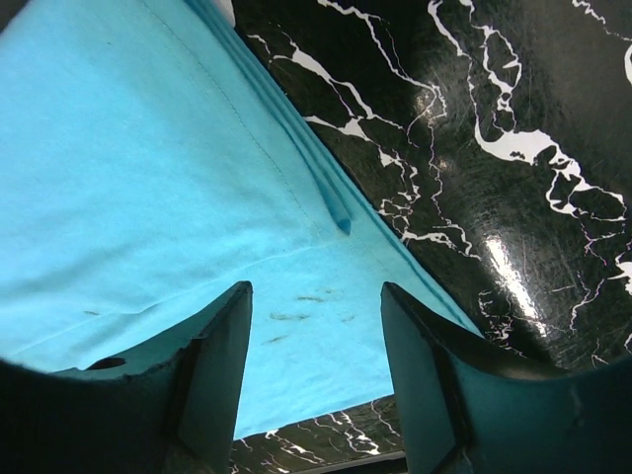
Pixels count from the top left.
> How far must I translate sideways so my jaws align with the turquoise cloth at (x=165, y=178), in cm? No need to be exact. Write numbers in words.
Left by seven centimetres.
> How far in the gripper's pointing direction does the turquoise cloth at (x=165, y=178) lie beyond the fingertips, in cm? No need to be exact. Write numbers in words.
Six centimetres.
